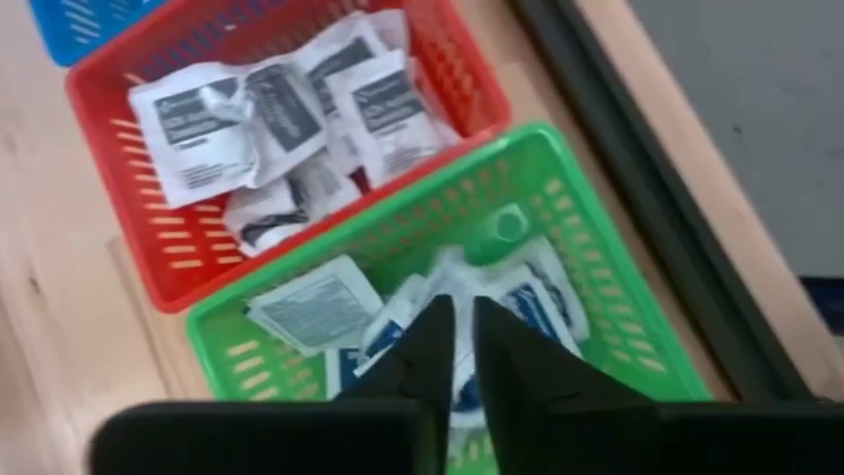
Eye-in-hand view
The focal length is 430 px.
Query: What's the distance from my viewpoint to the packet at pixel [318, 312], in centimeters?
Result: 18.1 centimeters
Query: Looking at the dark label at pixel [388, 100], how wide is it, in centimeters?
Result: 2.6 centimeters
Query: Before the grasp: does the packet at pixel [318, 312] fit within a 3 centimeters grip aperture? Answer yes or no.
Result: No
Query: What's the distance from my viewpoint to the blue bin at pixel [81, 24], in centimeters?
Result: 19.5 centimeters
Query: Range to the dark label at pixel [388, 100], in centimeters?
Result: 19.2 centimeters
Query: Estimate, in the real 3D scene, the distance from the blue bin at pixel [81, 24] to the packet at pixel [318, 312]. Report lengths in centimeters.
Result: 17.3 centimeters
